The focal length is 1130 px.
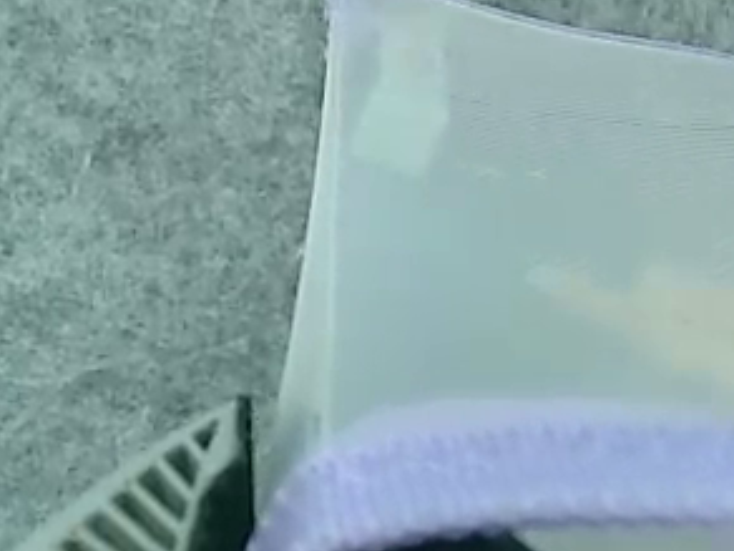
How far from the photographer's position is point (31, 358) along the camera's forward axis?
25.6 cm

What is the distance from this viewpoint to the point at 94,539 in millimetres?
108

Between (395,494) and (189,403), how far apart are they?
6.65 inches

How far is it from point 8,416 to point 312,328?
7.1 centimetres

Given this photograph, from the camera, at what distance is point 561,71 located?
0.278 metres

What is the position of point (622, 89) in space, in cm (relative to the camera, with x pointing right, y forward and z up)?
(6.3, 28.0, 4.6)

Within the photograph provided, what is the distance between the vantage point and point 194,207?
268mm

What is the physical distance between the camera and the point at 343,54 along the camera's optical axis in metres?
0.275

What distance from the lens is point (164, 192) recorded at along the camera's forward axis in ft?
0.872

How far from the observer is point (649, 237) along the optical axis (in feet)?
0.867

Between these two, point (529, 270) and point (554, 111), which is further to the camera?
point (554, 111)

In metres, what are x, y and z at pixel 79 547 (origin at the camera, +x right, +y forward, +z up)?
(-0.027, 0.107, -0.026)

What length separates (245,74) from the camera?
272 millimetres

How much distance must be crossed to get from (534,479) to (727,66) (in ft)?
0.775

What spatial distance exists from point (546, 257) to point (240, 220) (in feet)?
0.242

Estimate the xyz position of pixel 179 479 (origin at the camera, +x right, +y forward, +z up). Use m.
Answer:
(-0.020, 0.120, -0.021)

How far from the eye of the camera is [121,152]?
26.3cm

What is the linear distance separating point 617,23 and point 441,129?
2.88 inches

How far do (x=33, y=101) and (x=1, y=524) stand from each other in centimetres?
9.5
